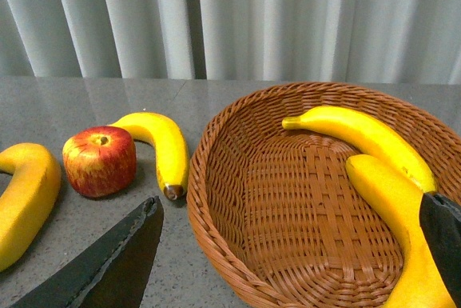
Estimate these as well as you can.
- how far should the hand go to the side and up or down to be in front of the wicker basket at (283,226)
Report lengths in centimeters.
- Aligning the claw with the wicker basket at (283,226) in the gripper's frame takes 1.6 cm right and 14.6 cm down.
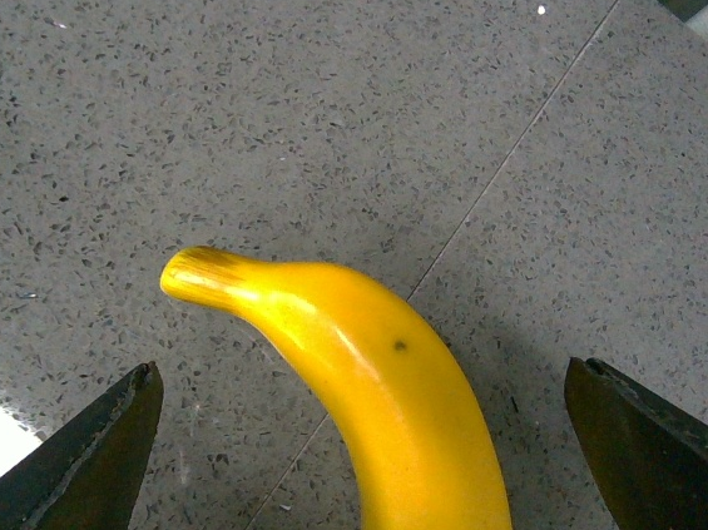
- how far should the hand go to the side and up or down to be in front of the banana at (395,391)
Report lengths in centimeters.
- Aligning the claw with the banana at (395,391) in the gripper's frame takes 1.4 cm right and 2.2 cm down.
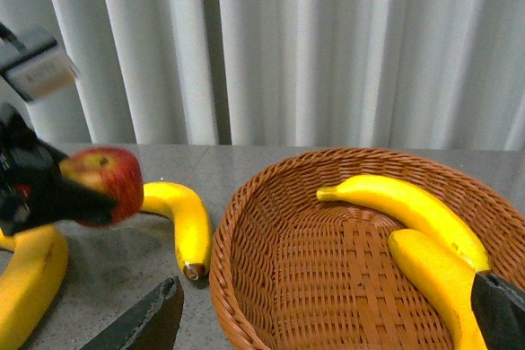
- how far should the hand go to the side and up or down to be in front of the wicker basket at (318,310)
Report lengths in centimeters.
- Aligning the claw with the wicker basket at (318,310) in the gripper's frame takes 1.6 cm right and 14.5 cm down.
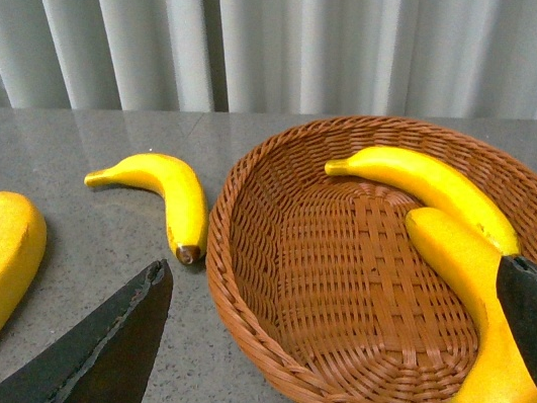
- how far should the hand go to the side and up or down to be in front of the wicker basket at (326,295)
Report lengths in centimeters.
- Aligning the claw with the wicker basket at (326,295) in the gripper's frame takes 1.7 cm right and 14.7 cm down.
